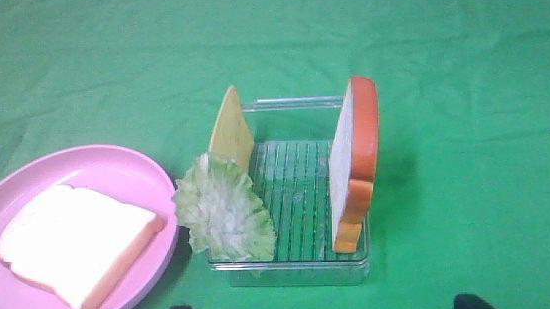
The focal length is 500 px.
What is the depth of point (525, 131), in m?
0.51
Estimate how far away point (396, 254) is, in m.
0.44
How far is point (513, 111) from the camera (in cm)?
52.7
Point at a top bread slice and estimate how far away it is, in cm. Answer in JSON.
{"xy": [354, 146], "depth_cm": 35.7}
